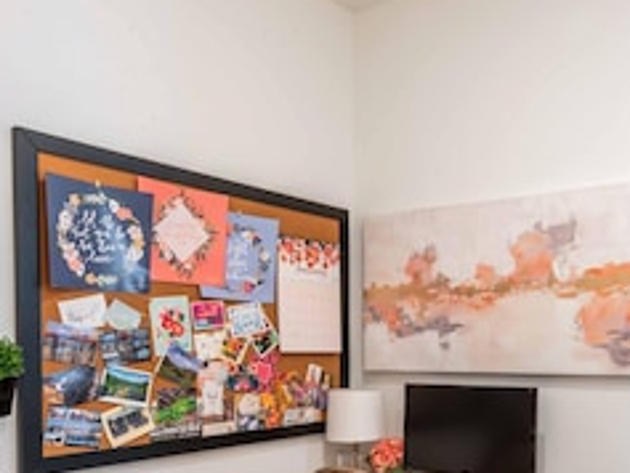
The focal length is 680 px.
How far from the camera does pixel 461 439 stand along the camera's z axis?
2230 millimetres

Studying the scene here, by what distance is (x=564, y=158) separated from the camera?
7.42ft

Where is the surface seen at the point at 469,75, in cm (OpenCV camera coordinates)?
(59, -59, 259)

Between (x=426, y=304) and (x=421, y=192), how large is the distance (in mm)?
443

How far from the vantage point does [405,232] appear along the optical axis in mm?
2656

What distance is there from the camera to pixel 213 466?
90.7 inches

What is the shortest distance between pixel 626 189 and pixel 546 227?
297 mm

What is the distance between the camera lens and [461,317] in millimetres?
2426

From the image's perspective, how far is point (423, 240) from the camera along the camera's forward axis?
8.51ft

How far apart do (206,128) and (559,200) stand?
117 centimetres

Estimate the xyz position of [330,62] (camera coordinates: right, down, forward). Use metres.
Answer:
(0.10, -0.66, 2.92)

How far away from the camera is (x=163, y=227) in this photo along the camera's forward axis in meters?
2.27

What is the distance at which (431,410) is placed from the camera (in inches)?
91.8

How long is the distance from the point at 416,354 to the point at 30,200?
129 cm

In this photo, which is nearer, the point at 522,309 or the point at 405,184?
the point at 522,309

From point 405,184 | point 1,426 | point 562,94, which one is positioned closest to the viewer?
point 1,426

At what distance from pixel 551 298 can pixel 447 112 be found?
0.85m

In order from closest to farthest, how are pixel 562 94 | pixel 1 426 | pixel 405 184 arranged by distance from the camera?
pixel 1 426 → pixel 562 94 → pixel 405 184

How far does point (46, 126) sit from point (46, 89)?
98 mm

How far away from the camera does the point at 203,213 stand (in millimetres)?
2370

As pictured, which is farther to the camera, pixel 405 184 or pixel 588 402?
pixel 405 184

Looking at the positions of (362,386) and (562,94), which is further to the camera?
(362,386)

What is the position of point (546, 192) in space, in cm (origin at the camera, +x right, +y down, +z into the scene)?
(79, -16, 227)
